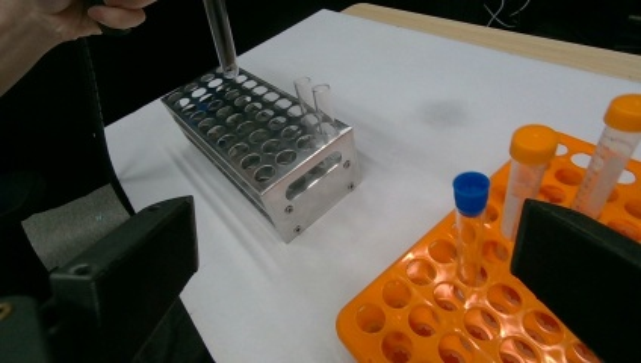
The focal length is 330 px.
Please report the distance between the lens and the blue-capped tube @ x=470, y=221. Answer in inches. Approximately 6.5in.
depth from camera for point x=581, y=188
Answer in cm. Approximately 21.0cm.
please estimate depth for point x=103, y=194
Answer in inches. Approximately 59.2in.
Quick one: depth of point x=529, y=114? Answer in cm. Approximately 35.9cm.
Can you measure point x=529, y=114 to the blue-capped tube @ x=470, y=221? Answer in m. Approximately 0.264m.
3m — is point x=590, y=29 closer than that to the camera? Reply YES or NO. YES.
